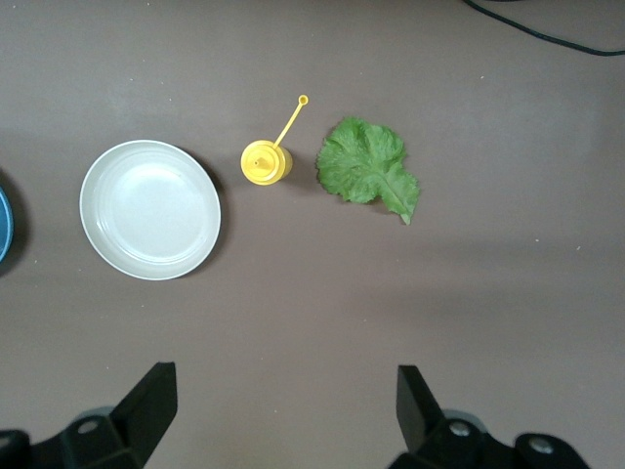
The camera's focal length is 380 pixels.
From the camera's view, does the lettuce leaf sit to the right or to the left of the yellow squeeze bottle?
right

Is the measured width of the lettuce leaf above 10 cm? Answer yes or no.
yes

